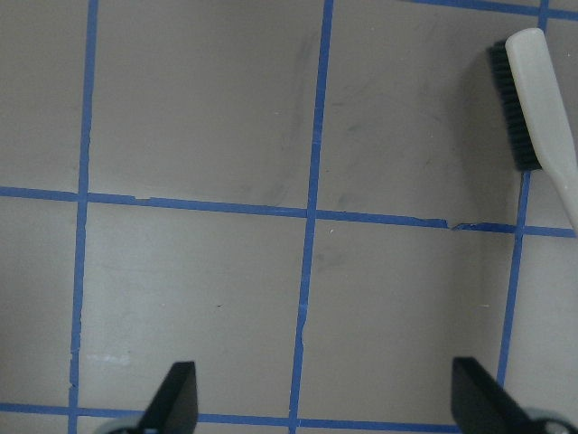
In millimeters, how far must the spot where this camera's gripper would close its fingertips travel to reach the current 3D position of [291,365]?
332

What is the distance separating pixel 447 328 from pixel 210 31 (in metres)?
0.418

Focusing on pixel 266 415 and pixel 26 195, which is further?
pixel 266 415

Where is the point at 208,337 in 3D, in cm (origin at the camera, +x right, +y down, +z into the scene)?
(-9.6, 13.7, 46.4)

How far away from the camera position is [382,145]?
0.457 meters

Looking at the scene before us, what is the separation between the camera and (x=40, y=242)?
44.4 centimetres

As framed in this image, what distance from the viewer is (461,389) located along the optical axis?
13.8cm

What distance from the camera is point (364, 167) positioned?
0.458 m

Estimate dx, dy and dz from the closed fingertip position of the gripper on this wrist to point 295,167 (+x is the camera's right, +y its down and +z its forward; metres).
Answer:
(-0.009, -0.111, 0.294)

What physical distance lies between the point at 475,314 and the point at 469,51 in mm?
293

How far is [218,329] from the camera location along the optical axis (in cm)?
46.4

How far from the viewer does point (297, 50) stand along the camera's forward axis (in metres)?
0.443

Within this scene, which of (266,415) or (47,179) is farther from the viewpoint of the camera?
(266,415)

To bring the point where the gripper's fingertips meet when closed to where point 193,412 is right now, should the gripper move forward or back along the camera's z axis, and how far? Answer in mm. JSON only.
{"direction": "back", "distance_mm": 18}

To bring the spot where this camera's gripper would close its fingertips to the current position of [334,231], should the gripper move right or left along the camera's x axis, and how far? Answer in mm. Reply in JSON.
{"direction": "right", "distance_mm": 34}

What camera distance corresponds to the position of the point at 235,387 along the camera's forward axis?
1.543 feet

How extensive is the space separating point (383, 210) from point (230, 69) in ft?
0.734

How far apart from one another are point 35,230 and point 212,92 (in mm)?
238

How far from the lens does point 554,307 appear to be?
0.484m

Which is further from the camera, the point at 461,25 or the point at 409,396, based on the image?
the point at 409,396

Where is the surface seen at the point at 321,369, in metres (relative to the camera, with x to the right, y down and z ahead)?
(0.031, 0.176, 0.474)

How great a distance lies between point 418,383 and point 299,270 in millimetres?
193

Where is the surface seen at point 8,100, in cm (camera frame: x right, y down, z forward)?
(-29.6, -11.7, 43.0)

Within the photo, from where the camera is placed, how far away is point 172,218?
17.74 inches

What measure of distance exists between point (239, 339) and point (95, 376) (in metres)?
0.164
